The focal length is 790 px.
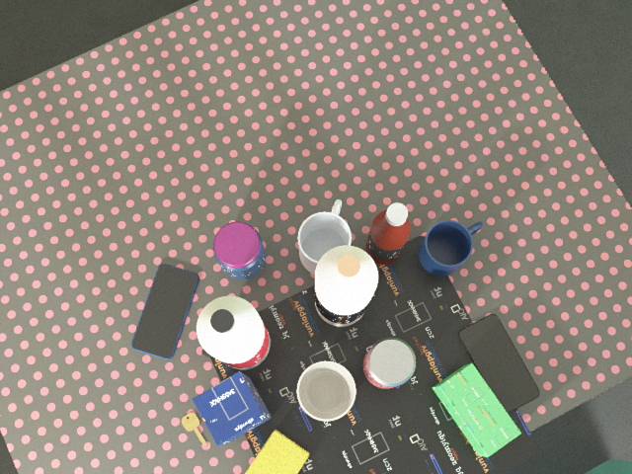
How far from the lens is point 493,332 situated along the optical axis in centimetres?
130.0

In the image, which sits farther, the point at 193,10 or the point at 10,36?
the point at 10,36

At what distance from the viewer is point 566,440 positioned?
83.68 inches

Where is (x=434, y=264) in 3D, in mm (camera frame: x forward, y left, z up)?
(1265, -190, -44)

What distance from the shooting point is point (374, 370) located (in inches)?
46.67

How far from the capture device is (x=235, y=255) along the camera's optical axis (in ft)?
4.01

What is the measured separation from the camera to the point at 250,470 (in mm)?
1232

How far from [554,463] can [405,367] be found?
3.714 feet

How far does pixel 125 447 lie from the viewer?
4.156ft

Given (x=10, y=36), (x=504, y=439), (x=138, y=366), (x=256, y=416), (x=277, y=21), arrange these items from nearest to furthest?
(x=256, y=416)
(x=504, y=439)
(x=138, y=366)
(x=277, y=21)
(x=10, y=36)

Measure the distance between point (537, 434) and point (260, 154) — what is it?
1229 mm

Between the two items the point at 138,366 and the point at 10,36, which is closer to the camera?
the point at 138,366

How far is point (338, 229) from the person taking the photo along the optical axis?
1311mm

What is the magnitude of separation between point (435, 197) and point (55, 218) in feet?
2.15

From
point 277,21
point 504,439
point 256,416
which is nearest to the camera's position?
point 256,416

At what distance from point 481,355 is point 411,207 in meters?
0.28

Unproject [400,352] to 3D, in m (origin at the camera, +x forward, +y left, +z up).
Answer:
(1.192, -0.128, -0.174)

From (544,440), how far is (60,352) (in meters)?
1.38

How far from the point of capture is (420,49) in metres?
1.42

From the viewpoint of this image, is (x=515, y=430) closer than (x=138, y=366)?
Yes

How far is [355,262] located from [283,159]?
40.9 cm

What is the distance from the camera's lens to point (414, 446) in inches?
49.89

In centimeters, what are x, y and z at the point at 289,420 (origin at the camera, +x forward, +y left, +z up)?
(127.6, 4.2, -29.7)
